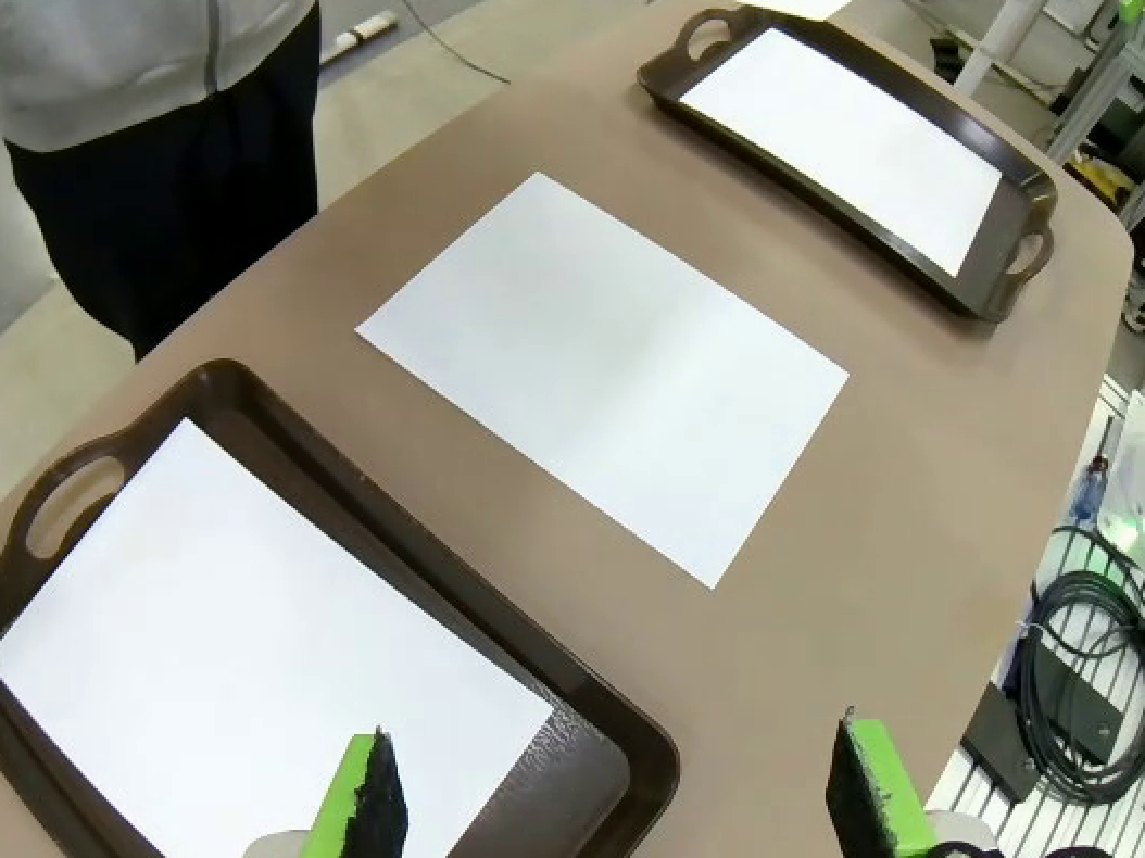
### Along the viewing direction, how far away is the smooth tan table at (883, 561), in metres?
0.518 metres

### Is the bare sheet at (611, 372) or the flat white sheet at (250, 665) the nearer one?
The flat white sheet

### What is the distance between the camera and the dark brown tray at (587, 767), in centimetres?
43.0 centimetres

